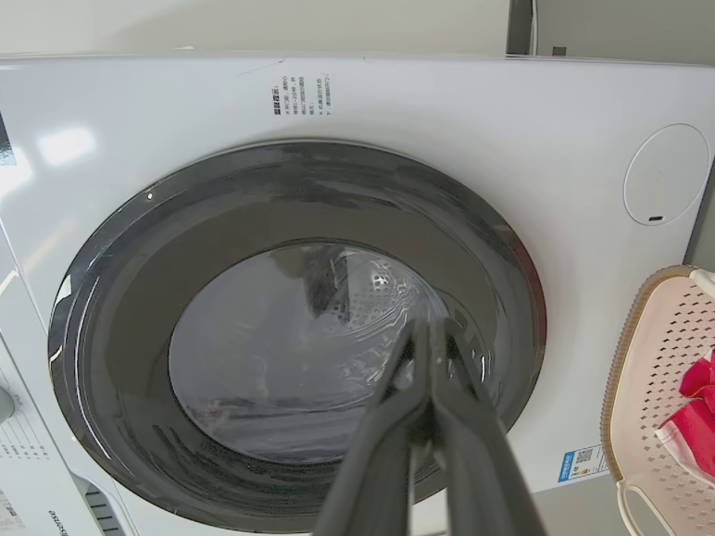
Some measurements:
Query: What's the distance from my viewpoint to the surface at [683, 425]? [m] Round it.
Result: 0.48 m.
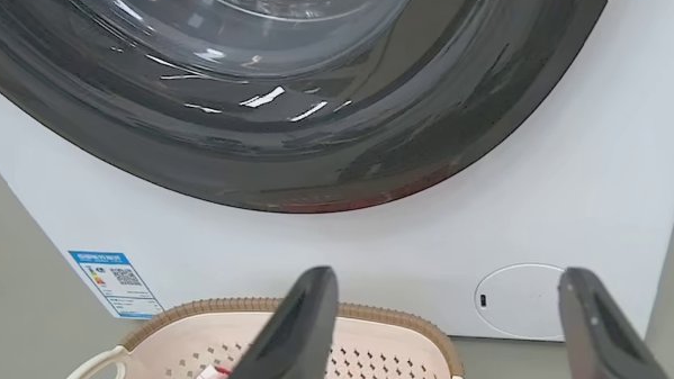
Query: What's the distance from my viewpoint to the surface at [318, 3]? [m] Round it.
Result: 0.38 m.
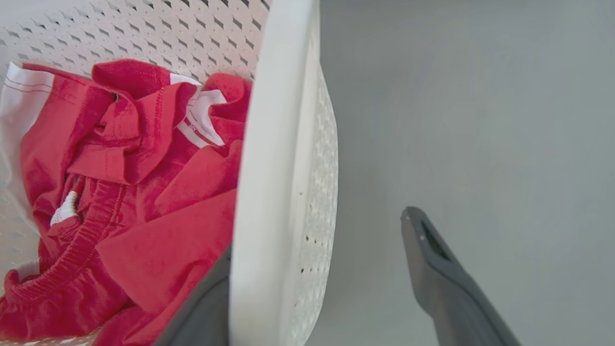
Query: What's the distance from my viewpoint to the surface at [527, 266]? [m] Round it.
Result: 0.15 m.
